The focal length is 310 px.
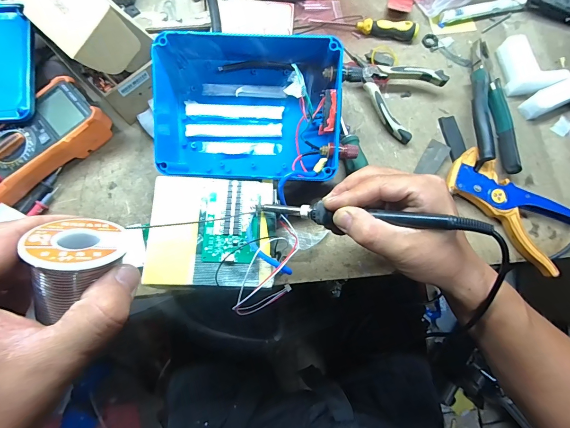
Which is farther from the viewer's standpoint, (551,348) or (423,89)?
(423,89)

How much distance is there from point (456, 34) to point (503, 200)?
0.886 ft

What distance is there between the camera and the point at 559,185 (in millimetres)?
398

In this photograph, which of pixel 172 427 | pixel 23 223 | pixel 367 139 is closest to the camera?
pixel 23 223

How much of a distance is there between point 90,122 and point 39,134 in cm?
6.1

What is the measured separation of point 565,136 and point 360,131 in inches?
10.90

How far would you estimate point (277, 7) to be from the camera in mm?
468

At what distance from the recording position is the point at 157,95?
1.093 feet

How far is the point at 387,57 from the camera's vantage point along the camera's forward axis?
1.427 feet

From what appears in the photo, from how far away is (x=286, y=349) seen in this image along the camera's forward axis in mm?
1018

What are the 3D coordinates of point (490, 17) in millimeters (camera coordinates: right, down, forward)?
(318, -303, 472)

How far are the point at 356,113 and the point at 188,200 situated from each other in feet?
0.846

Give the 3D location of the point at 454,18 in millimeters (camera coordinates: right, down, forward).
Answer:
(252, -291, 454)

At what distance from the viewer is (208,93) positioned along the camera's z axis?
0.386 metres

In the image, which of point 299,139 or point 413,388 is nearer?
point 299,139

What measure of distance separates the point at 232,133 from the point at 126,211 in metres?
0.167

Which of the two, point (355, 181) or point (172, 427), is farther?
point (172, 427)

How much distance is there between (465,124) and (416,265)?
0.852ft

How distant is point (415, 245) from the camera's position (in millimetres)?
252

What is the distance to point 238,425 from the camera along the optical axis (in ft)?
1.481

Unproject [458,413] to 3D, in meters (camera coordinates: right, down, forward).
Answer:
(0.554, 0.635, 0.974)

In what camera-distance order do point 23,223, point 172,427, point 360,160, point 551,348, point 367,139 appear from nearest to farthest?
point 23,223, point 551,348, point 360,160, point 367,139, point 172,427

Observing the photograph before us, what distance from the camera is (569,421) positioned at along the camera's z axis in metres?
0.278
